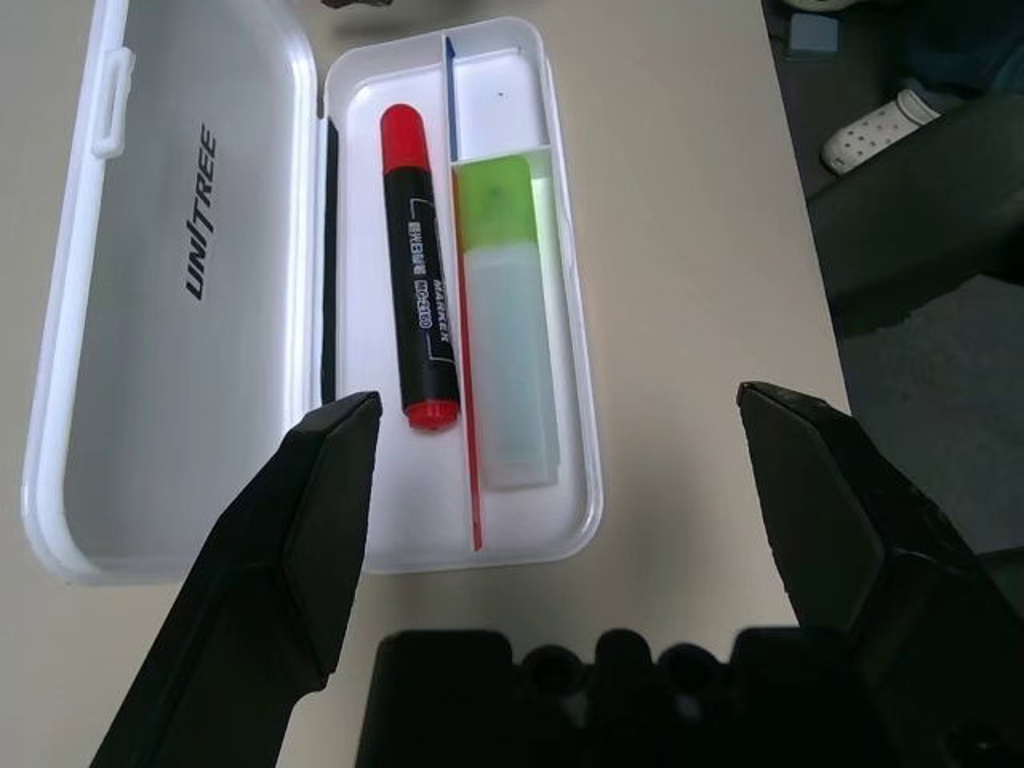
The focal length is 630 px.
**Question:** How much jaw opening does the pale green highlighter at (x=516, y=320) require? Roughly is fine.
**Answer:** ~26 mm

**Question:** Please estimate how far the red marker at (x=420, y=288) lies from the pale green highlighter at (x=516, y=320). Roughly is fine.
**Answer:** ~33 mm

**Question:** Depth estimate for the pale green highlighter at (x=516, y=320), please. Roughly is fine.
**Answer:** ~203 mm

**Question:** How big is the pale green highlighter at (x=516, y=320) along its longest side? Roughly is fine.
**Answer:** ~112 mm

**Question:** I'd like the distance from the camera to the red marker at (x=420, y=288). Roughly is fine.
**Answer:** ~205 mm

